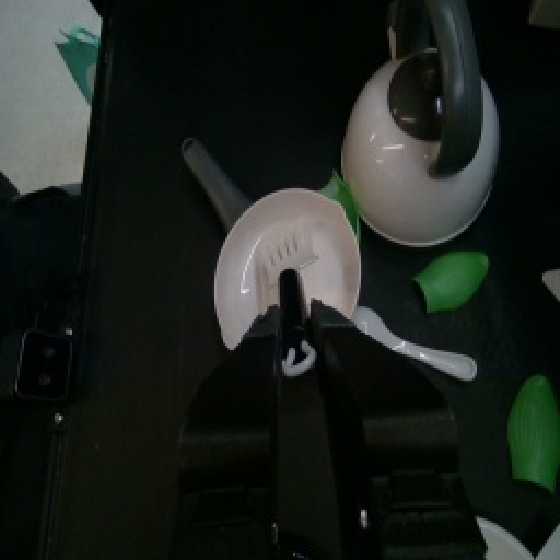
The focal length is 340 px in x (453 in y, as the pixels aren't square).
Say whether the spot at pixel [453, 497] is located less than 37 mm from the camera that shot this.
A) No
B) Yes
A
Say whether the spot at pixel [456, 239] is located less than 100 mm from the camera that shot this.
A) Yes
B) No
B
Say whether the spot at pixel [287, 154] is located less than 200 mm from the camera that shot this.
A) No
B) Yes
A
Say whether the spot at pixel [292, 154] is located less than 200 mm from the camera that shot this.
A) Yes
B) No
B
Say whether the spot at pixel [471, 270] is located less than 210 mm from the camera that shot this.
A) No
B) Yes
A
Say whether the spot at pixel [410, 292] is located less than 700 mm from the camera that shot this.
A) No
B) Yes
B
